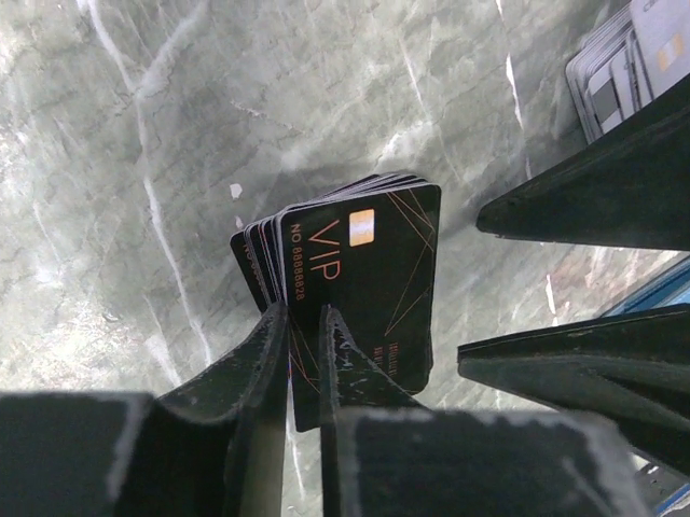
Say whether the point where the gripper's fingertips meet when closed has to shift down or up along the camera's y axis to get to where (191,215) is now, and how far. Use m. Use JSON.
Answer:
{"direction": "up", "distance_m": 0.031}

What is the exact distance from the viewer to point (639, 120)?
0.442 ft

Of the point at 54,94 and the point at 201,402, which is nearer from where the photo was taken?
the point at 201,402

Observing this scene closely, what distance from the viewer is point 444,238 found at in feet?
0.579

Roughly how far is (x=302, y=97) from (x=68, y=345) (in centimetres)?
10.0

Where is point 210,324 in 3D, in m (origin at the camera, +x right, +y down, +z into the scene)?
(-0.044, 0.022, 0.150)

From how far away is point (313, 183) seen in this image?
0.146 metres

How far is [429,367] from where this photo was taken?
182mm

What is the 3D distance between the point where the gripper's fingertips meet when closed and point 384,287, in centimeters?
2.7

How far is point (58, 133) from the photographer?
11.2 cm

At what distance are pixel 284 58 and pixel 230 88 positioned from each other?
0.017 meters

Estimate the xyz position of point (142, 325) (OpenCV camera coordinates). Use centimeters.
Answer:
(-6.2, 2.1, 14.1)

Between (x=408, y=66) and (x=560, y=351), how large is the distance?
93 mm

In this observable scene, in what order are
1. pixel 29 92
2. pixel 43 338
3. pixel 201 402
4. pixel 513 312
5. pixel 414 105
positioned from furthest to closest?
pixel 513 312, pixel 414 105, pixel 43 338, pixel 29 92, pixel 201 402

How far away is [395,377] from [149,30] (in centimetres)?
13.6

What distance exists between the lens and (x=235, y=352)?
3.93 inches

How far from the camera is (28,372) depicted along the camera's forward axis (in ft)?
0.432

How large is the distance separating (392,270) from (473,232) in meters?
0.046

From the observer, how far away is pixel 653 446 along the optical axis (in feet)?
0.405

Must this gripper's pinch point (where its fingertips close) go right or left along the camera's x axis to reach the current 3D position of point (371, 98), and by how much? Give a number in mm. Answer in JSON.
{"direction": "right", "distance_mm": 20}

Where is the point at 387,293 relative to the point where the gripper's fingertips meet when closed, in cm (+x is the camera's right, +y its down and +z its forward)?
(2.6, -0.7, 0.9)

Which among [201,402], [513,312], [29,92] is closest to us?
[201,402]

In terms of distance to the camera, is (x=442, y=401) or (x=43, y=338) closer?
(x=43, y=338)

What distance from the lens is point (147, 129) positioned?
120 mm

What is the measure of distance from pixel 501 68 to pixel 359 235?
7.6 centimetres

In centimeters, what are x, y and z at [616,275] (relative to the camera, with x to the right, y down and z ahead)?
(13.2, 0.8, 23.0)

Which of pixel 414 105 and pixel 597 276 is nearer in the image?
pixel 414 105
